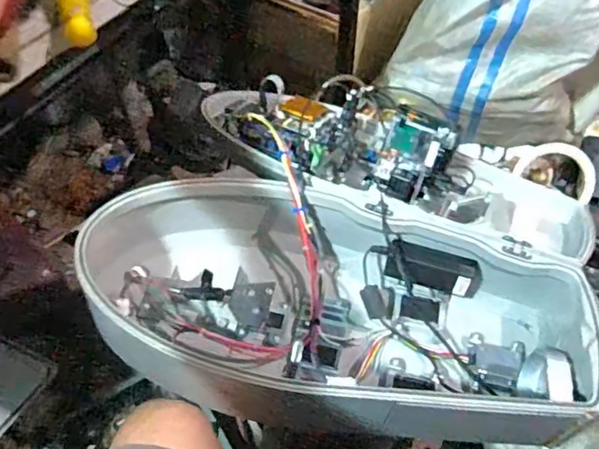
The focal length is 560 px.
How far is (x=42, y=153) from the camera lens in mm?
1396

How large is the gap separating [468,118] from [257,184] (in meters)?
0.70

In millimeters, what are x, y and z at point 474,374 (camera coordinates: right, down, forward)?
(221, 189, 689)

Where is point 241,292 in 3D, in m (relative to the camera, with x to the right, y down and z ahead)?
(-0.072, 0.085, 0.689)

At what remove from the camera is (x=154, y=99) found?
1348mm

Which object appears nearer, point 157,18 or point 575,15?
point 575,15

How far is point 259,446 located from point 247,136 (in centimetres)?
54.6

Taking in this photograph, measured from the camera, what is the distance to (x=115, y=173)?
138.4 cm

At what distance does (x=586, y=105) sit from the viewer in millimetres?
1336

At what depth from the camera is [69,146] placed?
139.6 centimetres

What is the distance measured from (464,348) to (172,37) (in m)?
1.09

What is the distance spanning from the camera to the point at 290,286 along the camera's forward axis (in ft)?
2.56

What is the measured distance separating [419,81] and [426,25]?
0.376 ft

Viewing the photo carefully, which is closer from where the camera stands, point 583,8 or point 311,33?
point 583,8

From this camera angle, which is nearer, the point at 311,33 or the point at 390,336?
the point at 390,336

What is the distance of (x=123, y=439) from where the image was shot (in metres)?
0.58

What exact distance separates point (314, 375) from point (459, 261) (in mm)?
238

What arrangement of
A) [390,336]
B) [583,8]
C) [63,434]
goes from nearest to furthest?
[390,336] < [63,434] < [583,8]

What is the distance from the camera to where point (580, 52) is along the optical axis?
1.11 meters

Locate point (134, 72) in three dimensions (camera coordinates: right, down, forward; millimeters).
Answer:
(-407, -372, 1434)

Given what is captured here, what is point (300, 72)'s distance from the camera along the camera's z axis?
4.729 ft

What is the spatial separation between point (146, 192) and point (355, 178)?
1.006ft

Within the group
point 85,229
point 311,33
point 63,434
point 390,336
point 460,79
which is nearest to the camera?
point 85,229
